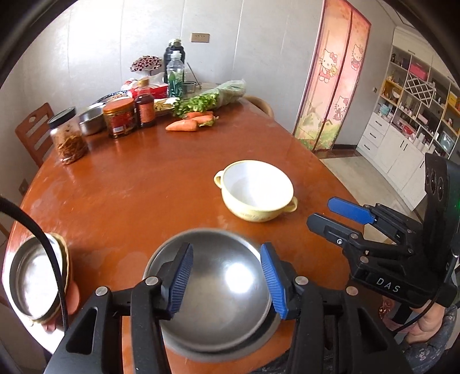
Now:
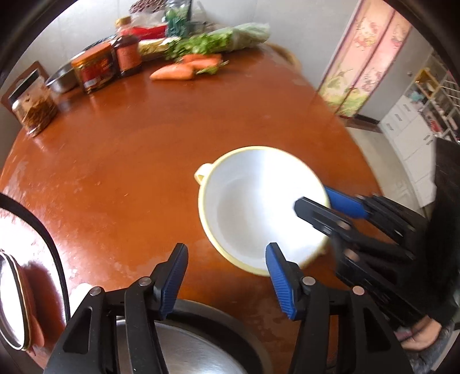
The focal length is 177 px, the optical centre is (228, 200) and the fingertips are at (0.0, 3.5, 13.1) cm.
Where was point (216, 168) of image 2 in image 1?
[225, 173]
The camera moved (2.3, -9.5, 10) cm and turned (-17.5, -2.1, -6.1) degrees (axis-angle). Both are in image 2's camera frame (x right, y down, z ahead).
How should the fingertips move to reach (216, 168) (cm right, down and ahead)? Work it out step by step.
Match in image 1: (225, 173)
Lens distortion: small
Without the rotation = (225, 173) rotated by (17.5, 2.1, 6.1) degrees = (238, 113)
Parallax in y = 113 - 168 = -55 px
Pixels from centre = 113 - 200 = -87 px
Depth = (focal length · move down - pixels from centre · move ahead) / parallax = (177 · (-9.5) - (-87) · 10) / (-55) = (-1681.5 - (-870)) / (-55) = -811.5 / (-55) = 14.8 cm
Right of the camera = (x - centre x) · depth / focal length = (216 - 228) · 14.8 / 177 = -1.0 cm
Down from the camera = (y - centre y) · depth / focal length = (168 - 200) · 14.8 / 177 = -2.7 cm
From the fingertips = (right, down, depth) - fingertips = (-1.0, -2.7, 14.8) - (0.0, 3.5, 13.1) = (-1.0, -6.2, 1.7) cm
Is that point where the fingertips would close? no
